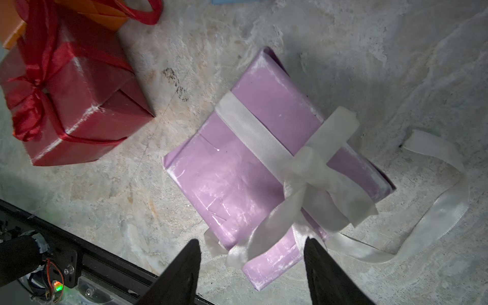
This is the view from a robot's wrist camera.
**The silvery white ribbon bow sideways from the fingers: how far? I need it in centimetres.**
right: 4.0

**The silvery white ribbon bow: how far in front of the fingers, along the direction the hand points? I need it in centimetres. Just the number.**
4.3

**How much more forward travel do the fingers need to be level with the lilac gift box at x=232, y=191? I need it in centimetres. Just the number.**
5.5

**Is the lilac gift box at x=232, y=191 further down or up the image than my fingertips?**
up

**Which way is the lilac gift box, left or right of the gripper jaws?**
left

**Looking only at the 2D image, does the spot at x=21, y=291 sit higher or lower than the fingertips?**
lower

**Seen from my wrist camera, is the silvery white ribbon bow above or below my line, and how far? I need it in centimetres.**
up: 1.8

